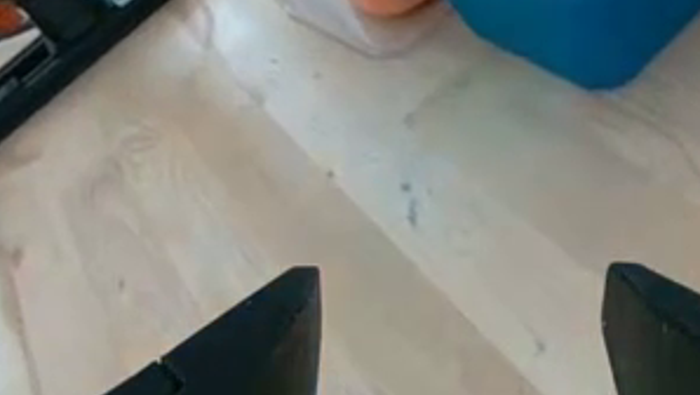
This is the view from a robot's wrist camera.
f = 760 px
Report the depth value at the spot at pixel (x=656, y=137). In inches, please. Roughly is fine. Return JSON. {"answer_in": 12}
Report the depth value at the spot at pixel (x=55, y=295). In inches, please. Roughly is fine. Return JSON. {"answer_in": 18}
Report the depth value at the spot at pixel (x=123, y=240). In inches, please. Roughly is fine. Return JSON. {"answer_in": 18}
